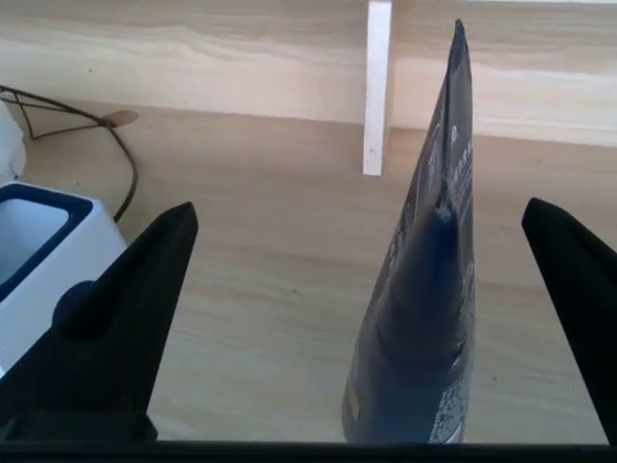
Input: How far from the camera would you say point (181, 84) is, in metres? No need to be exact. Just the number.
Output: 0.54
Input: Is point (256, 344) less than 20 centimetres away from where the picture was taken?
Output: No.
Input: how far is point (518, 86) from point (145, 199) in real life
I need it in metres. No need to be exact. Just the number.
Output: 0.40
